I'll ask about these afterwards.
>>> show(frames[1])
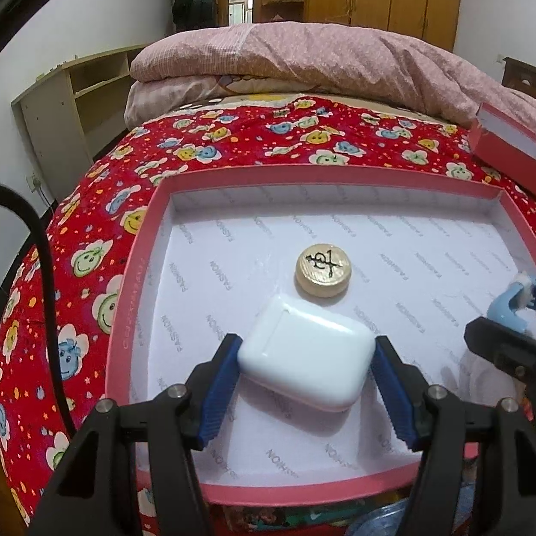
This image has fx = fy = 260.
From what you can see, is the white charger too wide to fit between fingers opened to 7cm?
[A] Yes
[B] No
[B] No
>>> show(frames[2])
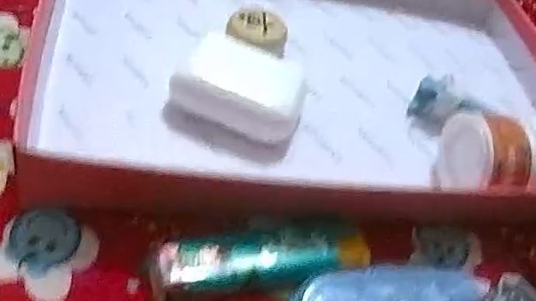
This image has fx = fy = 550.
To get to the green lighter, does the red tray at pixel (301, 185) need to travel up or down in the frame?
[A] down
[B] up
[A] down
